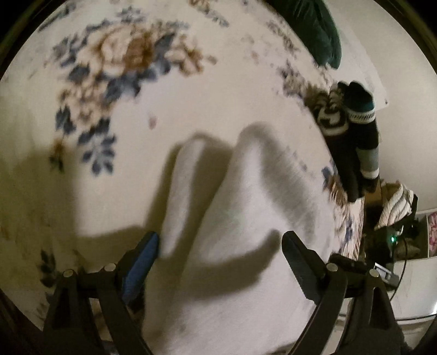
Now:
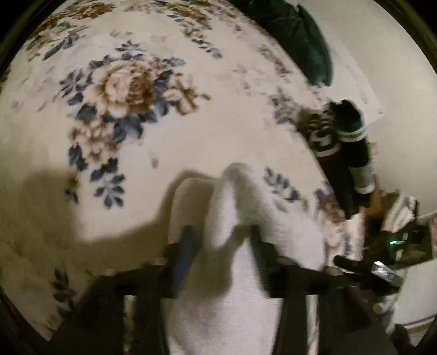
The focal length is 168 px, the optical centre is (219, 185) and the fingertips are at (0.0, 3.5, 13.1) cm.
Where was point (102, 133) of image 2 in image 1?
[94, 93]
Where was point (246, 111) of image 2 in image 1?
[254, 78]
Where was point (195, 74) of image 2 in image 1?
[201, 37]
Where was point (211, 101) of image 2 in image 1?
[218, 65]
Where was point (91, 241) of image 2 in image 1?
[77, 214]
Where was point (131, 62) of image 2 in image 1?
[131, 24]
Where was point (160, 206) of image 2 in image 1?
[157, 171]
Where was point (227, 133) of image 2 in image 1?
[233, 97]
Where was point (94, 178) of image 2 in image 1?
[82, 141]
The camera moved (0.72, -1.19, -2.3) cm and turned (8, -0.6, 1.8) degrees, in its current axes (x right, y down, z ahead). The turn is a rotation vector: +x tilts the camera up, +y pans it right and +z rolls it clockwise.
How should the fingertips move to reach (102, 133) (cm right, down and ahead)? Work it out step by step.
Match in image 1: (94, 93)
Lens distortion: too large to triangulate
Estimated depth ≈ 14.2 cm
Right of the camera ≈ -12.5 cm
Down from the camera ≈ -5.5 cm
From the fingertips = (right, down, depth) - fingertips = (-12.5, -5.5, 14.2) - (0.0, 3.5, 13.1) = (-12.5, -9.0, 1.1) cm
If I closed now, would that point be between the fingertips? no
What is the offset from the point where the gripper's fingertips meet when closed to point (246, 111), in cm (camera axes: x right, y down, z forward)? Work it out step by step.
Match in image 1: (254, 78)
Lens distortion: too large to triangulate
Estimated depth ≈ 27.8 cm
Right of the camera ≈ 4.8 cm
Down from the camera ≈ -13.2 cm
From the fingertips = (right, down, depth) - fingertips = (4.8, -13.2, 27.8) - (0.0, 3.5, 13.1) = (4.8, -16.7, 14.7) cm
If I closed now, would that point be between the fingertips? no
